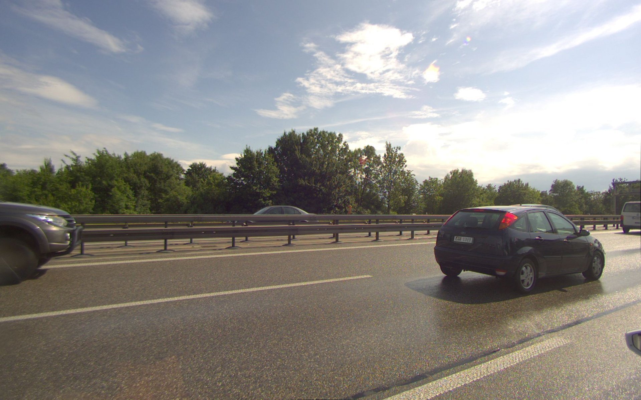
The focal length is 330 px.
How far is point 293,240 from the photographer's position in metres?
12.5

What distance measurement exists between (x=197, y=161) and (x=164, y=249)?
64.2m

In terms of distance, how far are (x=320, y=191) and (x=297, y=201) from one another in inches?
115

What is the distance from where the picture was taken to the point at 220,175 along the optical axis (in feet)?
125

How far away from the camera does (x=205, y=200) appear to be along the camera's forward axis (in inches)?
1460

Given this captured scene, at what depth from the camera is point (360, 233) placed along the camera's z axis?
15429 millimetres

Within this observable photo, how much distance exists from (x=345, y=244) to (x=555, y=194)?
86.2m

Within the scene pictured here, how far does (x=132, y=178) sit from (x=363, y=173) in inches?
1336

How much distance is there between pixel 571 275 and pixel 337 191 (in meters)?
33.6

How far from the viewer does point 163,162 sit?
181 feet

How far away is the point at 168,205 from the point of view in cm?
3571

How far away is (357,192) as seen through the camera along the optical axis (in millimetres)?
47804

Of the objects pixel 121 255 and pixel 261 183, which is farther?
pixel 261 183

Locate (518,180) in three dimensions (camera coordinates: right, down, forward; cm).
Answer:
(3980, -429, 6678)

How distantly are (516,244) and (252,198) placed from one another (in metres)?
33.7

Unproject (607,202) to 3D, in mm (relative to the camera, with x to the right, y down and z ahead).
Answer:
(66764, -47, 77148)

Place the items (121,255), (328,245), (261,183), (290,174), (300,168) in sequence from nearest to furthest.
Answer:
1. (121,255)
2. (328,245)
3. (261,183)
4. (300,168)
5. (290,174)

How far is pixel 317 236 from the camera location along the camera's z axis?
1407cm

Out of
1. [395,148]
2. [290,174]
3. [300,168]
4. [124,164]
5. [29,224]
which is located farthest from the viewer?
[124,164]

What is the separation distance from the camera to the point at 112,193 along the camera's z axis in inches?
1714

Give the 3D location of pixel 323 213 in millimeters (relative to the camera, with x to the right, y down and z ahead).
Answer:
(0, 389, 12280)
